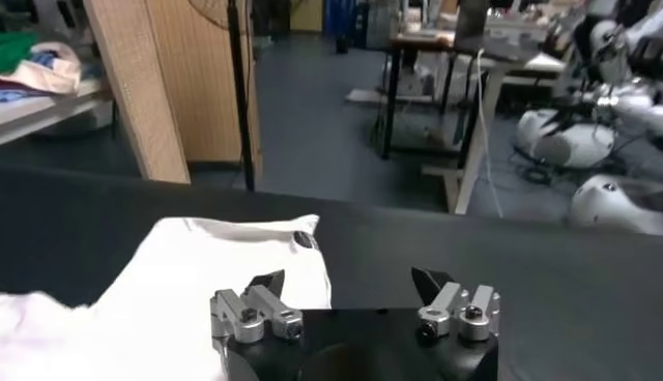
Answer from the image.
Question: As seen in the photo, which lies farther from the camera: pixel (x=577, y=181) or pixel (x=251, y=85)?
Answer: It would be pixel (x=577, y=181).

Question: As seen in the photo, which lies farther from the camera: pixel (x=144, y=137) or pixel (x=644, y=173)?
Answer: It would be pixel (x=644, y=173).

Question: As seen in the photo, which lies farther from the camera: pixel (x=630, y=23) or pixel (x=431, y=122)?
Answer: It would be pixel (x=431, y=122).

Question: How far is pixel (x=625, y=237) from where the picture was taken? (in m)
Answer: It's roughly 0.37 m from the lens.

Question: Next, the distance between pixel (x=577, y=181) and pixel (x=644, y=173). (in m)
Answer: Around 0.40 m, point to point.

